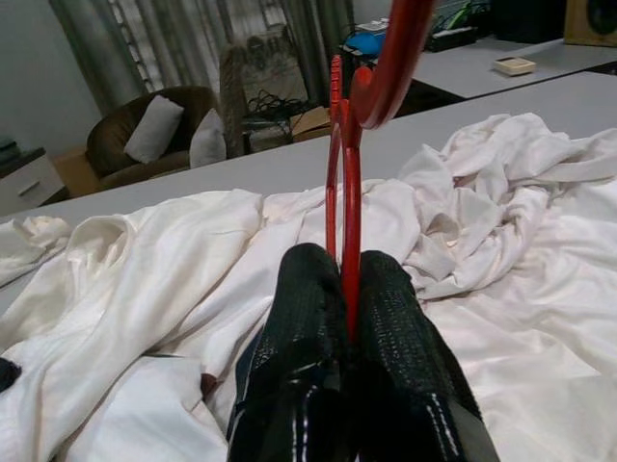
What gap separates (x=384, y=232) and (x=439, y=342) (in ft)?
0.865

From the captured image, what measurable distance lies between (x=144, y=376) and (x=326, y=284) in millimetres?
214

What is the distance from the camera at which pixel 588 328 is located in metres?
0.237

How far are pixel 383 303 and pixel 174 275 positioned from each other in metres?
0.258

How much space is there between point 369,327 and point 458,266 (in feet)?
0.772

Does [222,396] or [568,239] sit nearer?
[222,396]

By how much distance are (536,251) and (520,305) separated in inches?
2.33

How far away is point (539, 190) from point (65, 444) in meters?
0.405

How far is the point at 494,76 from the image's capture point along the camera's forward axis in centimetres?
81.9

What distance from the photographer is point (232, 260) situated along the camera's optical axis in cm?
33.2

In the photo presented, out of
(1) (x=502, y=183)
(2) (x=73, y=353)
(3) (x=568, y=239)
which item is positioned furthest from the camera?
(1) (x=502, y=183)

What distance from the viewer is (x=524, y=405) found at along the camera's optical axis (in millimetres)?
205

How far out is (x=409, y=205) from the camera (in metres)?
0.345

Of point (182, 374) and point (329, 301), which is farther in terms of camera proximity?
point (182, 374)

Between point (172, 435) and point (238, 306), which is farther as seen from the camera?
point (238, 306)

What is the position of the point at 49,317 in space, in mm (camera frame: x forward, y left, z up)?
(369, 243, -82)

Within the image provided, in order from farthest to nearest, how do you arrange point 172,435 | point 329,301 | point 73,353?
1. point 73,353
2. point 172,435
3. point 329,301

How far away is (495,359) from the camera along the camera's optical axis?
0.755ft

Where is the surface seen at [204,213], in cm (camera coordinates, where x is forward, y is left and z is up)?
(39.1, 10.2, 1.7)

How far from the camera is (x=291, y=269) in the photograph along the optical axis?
0.256 feet

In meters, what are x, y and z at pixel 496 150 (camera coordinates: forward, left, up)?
(0.425, -0.208, 0.088)

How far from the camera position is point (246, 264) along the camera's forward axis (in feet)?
1.052

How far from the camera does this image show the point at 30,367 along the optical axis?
25.9 centimetres
